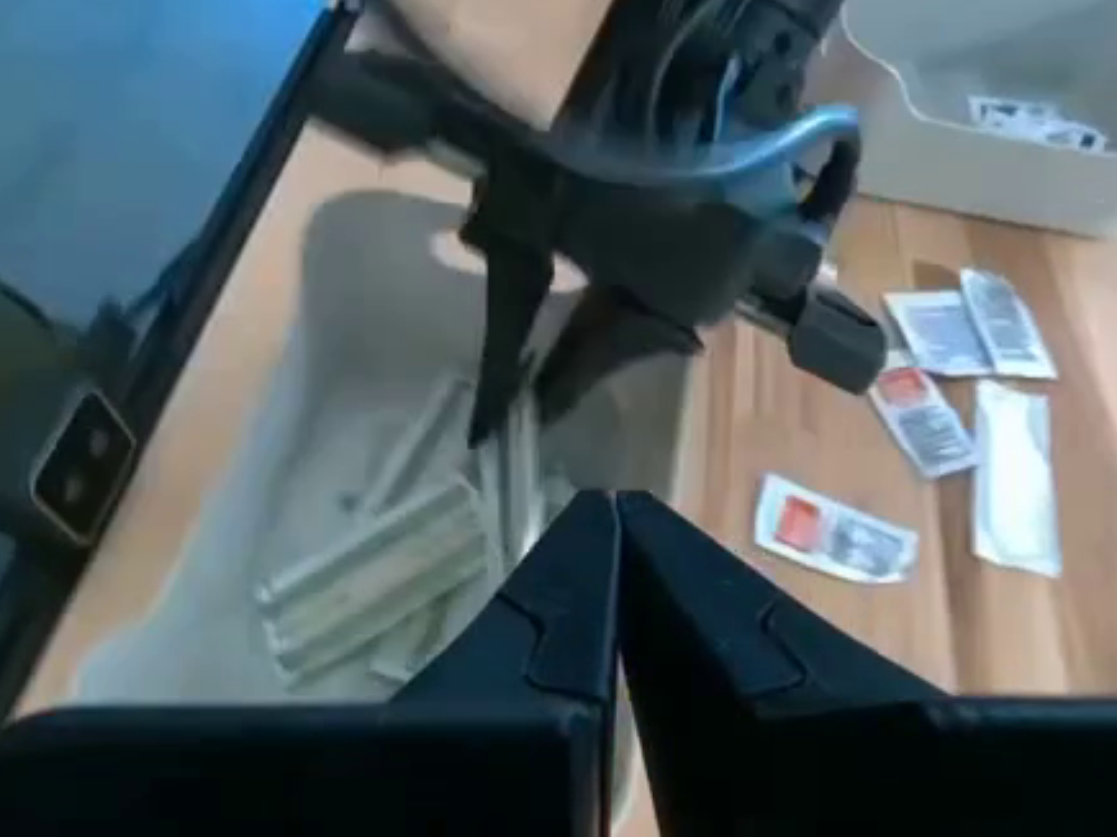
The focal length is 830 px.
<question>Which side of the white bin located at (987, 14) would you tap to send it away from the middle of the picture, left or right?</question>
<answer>left</answer>
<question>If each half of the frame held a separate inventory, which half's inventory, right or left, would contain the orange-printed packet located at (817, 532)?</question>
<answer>right</answer>
